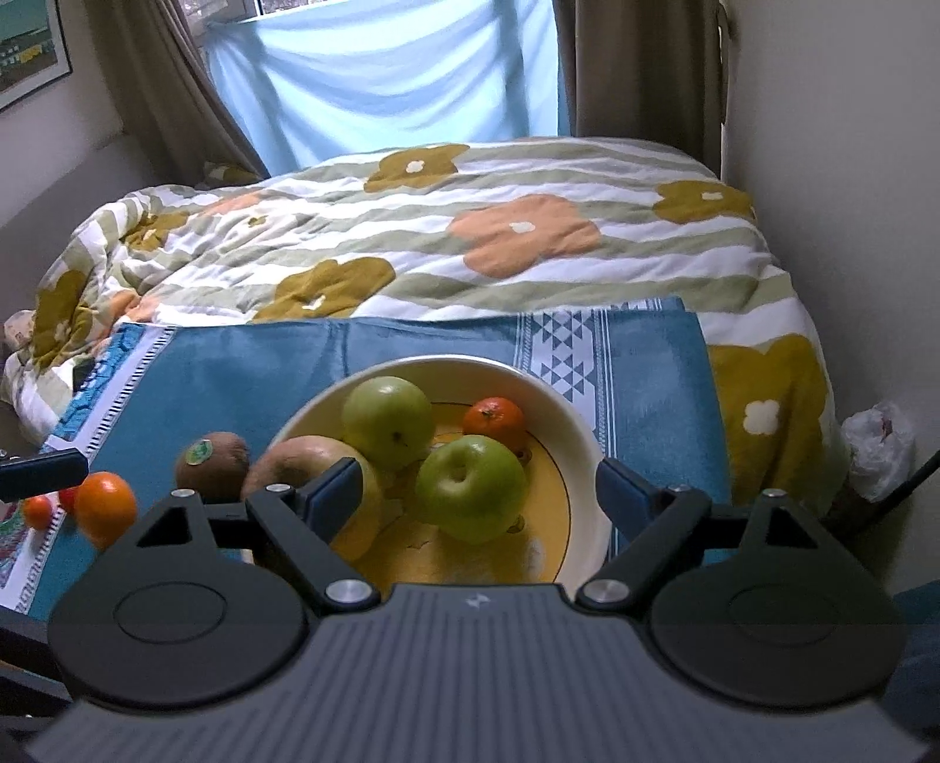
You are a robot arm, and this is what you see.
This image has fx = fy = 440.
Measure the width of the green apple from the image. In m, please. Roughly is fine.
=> 0.05 m.
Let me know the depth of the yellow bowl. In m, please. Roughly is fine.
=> 0.23 m.
